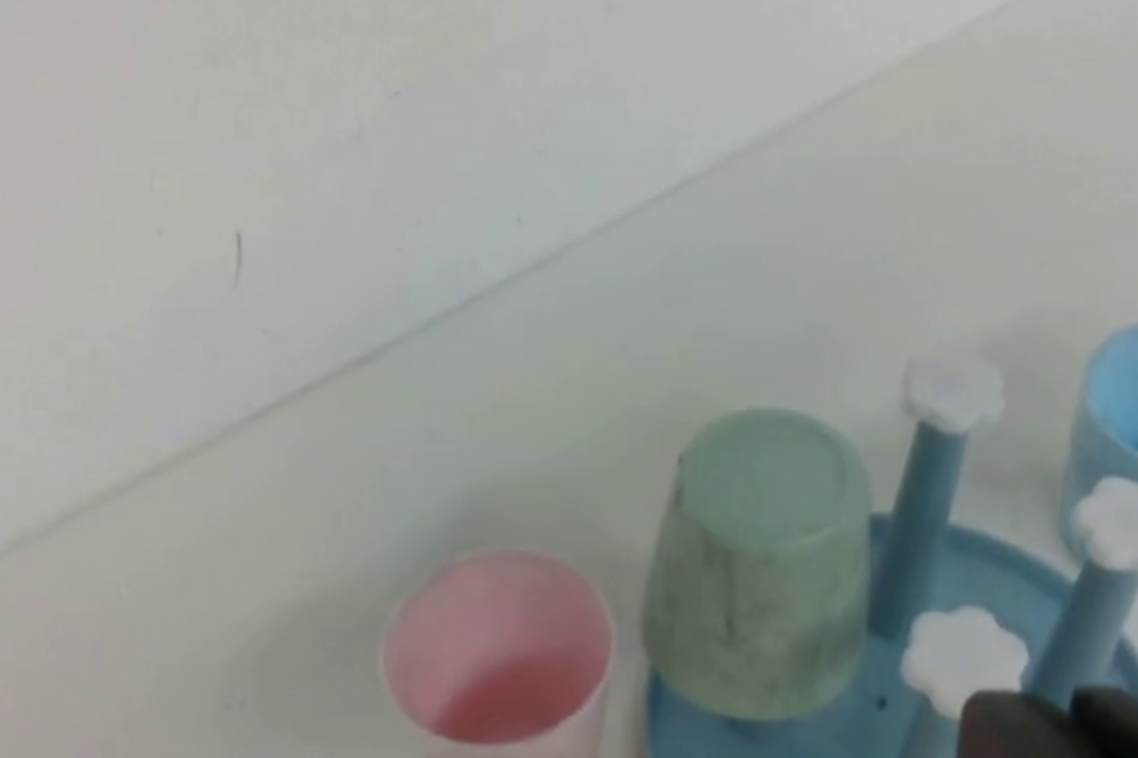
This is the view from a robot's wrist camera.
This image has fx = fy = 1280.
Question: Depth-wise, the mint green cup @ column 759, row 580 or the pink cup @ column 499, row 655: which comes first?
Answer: mint green cup

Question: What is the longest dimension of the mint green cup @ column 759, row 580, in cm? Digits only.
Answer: 10.0

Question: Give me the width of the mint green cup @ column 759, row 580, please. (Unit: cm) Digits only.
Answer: 6.7

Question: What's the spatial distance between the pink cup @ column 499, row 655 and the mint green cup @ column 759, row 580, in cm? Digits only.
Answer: 13.0

